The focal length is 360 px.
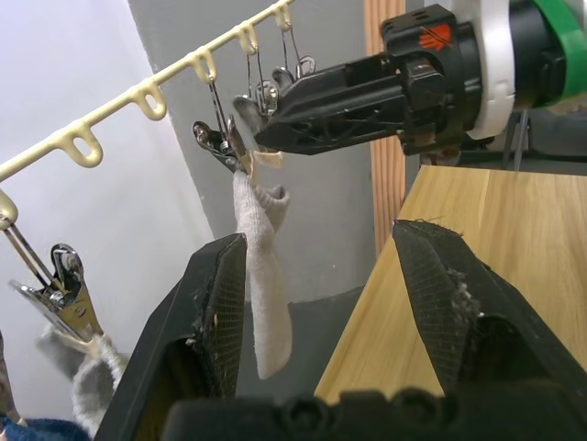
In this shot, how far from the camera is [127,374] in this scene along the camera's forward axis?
0.061 metres

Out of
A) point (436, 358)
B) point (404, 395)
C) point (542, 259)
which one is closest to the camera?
point (404, 395)

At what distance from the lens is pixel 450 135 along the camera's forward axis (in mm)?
169

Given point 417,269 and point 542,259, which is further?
point 542,259

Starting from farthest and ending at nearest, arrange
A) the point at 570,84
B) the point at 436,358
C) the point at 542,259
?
the point at 542,259, the point at 570,84, the point at 436,358

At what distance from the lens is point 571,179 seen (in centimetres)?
47.0

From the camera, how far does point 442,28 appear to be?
148 millimetres

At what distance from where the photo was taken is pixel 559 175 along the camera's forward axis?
485mm

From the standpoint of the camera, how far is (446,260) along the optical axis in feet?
0.248

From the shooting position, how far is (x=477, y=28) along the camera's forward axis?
0.143m

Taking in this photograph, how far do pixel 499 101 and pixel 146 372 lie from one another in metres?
0.163

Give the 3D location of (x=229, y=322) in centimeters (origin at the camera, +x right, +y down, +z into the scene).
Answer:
(-1.4, 2.2, 7.8)

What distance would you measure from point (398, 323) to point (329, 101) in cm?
25.8

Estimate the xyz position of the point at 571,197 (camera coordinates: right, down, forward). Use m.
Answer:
(0.346, -0.026, 0.441)

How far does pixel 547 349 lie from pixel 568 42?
13.2cm

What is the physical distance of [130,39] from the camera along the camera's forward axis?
0.787 m

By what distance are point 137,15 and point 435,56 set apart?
33.88 inches

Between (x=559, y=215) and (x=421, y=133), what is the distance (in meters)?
0.362

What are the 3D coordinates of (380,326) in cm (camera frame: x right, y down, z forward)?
(8.4, 10.4, 34.9)

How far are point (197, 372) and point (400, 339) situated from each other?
0.306m

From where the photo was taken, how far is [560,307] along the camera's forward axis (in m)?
0.329

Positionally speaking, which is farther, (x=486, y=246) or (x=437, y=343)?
(x=486, y=246)

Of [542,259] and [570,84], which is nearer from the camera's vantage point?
[570,84]
